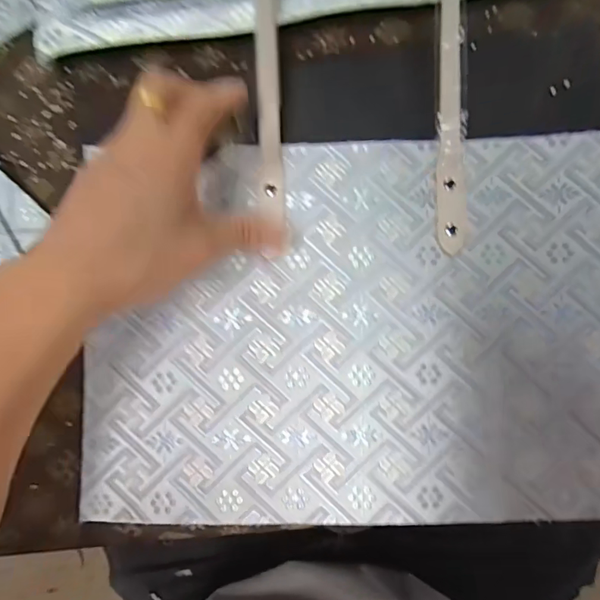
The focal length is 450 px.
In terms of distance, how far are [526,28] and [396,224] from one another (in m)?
0.179

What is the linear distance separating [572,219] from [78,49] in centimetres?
37.7

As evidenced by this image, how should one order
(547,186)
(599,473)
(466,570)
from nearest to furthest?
1. (599,473)
2. (547,186)
3. (466,570)

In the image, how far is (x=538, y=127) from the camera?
32.7 cm

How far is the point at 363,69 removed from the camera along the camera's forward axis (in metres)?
0.367

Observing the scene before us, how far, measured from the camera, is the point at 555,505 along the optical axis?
11.04 inches

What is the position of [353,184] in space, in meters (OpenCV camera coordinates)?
(0.041, -0.083, 0.341)

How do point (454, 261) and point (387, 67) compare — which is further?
point (387, 67)

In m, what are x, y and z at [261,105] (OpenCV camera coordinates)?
(-0.025, -0.137, 0.347)

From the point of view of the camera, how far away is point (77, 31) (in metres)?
0.372

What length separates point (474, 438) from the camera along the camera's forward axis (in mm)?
297

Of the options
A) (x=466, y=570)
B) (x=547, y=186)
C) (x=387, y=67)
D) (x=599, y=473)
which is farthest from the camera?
(x=466, y=570)

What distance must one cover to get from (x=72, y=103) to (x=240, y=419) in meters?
0.278

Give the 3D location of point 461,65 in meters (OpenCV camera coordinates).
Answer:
(0.118, -0.168, 0.337)

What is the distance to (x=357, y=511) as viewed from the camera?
0.297 m

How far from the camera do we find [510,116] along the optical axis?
33.1cm

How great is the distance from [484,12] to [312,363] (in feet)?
0.970

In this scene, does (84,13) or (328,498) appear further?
(84,13)

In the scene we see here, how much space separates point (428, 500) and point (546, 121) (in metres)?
0.285

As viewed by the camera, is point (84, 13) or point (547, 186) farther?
point (84, 13)

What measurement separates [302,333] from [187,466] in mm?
125

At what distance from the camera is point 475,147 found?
327 millimetres

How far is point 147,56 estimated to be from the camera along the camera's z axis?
1.268 feet
